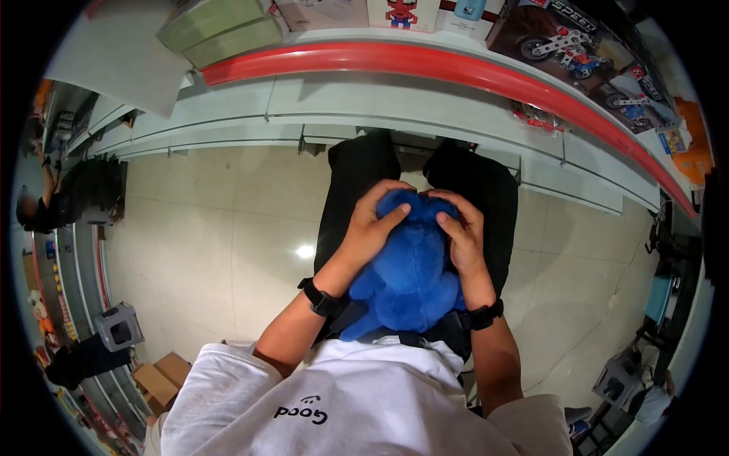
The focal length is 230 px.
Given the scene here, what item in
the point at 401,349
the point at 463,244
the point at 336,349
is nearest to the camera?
the point at 463,244

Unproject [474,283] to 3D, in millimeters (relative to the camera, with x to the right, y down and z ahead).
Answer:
(169, 87, 324)

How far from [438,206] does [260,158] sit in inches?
38.78

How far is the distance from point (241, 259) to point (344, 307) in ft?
3.093

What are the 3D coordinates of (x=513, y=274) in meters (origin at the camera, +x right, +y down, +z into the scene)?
(0.723, 0.227, 0.952)

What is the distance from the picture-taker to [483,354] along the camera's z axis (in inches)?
12.20

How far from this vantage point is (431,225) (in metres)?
0.324

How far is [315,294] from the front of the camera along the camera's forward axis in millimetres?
329

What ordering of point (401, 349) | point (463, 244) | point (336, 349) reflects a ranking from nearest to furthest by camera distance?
point (463, 244), point (401, 349), point (336, 349)

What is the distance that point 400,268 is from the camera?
12.50 inches

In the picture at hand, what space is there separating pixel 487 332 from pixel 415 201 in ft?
0.791

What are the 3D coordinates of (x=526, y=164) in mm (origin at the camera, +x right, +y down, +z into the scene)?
(640, -249, 740)

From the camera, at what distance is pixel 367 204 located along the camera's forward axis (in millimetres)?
313

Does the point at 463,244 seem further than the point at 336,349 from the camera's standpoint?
No

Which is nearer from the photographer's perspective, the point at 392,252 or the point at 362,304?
the point at 392,252

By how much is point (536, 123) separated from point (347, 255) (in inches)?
22.75

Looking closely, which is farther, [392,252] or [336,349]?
[336,349]

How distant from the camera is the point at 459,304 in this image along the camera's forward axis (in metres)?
0.369

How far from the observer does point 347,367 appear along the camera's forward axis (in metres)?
0.316

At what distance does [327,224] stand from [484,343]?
0.343 meters

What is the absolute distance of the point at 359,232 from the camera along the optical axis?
312mm

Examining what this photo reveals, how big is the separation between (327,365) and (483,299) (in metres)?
0.270

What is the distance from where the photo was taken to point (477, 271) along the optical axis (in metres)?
0.319
